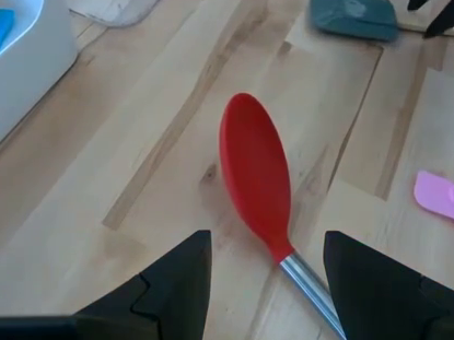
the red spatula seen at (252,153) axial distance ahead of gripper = 12.1 cm.
